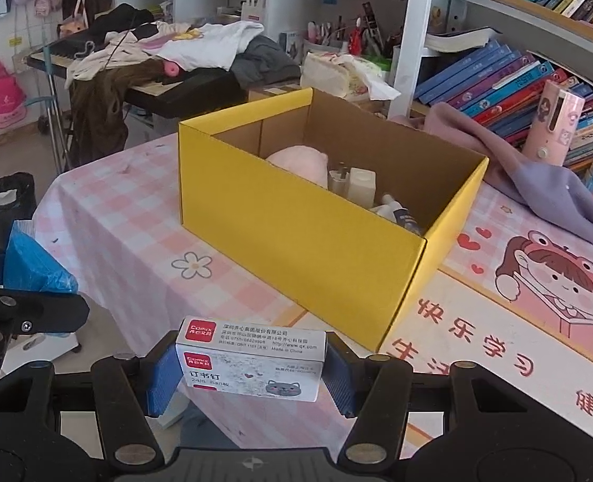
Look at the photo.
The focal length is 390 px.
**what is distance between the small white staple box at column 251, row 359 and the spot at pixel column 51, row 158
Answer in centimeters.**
226.2 cm.

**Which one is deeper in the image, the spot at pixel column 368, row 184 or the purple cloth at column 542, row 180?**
The purple cloth at column 542, row 180.

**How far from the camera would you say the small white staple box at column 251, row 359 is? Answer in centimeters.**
12.1 cm.

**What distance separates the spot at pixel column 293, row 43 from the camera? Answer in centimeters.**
96.6 cm.

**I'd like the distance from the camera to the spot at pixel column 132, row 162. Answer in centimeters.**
50.3 cm.

